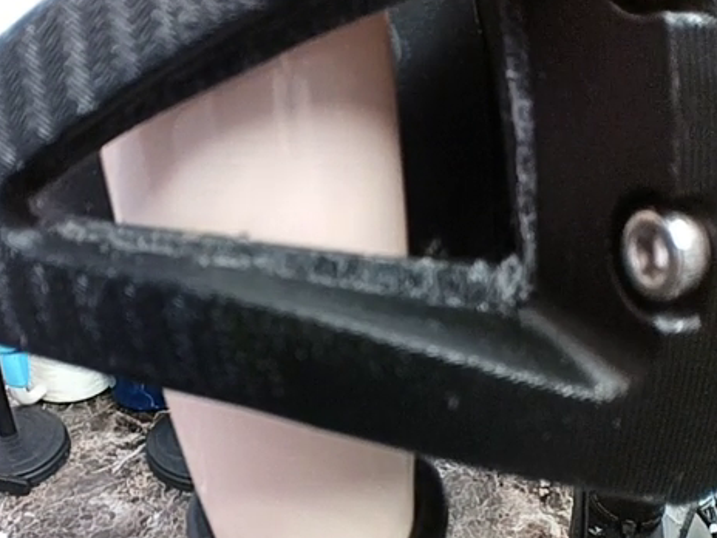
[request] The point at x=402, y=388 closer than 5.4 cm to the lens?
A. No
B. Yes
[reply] B.
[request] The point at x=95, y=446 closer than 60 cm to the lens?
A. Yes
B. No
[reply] A.
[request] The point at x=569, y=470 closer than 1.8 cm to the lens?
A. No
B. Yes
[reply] A.
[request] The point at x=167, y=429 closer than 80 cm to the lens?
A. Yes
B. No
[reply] A.
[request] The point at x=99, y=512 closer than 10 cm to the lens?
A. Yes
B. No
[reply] B.
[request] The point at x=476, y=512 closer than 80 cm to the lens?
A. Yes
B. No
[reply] A.
